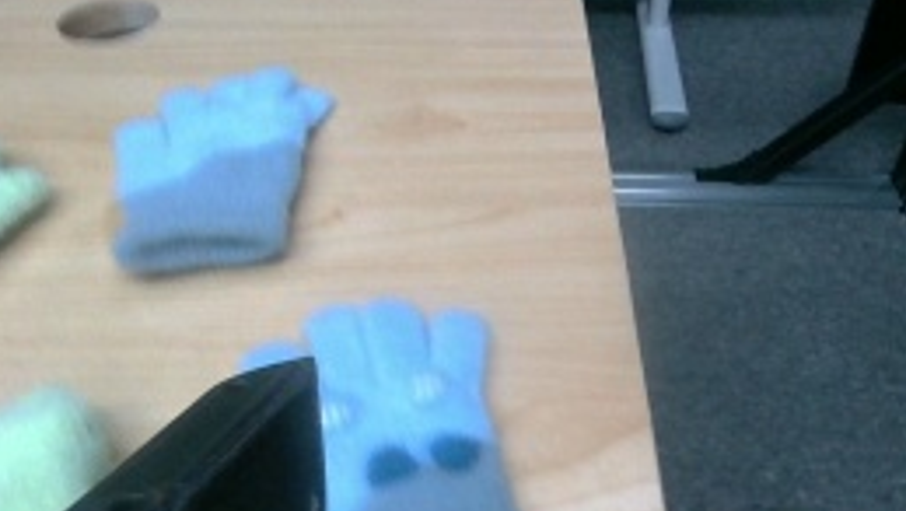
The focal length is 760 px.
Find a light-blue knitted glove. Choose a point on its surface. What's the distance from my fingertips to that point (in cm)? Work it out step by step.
Where the fingertips would meet: at (607, 411), depth ≈ 11.2 cm
Light-blue knitted glove: at (208, 155), depth ≈ 29.7 cm
Forward = object depth - fingertip depth = 29.7 - 11.2 = 18.5 cm
Right of the fingertips ≈ -14.2 cm
Down from the fingertips ≈ -8.9 cm
Distance = sqrt(forward^2 + right^2 + down^2) = sqrt(18.5^2 + (-14.2)^2 + (-8.9)^2) = 25.0 cm
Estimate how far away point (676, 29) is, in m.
1.677
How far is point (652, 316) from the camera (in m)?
1.086
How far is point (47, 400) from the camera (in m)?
0.200
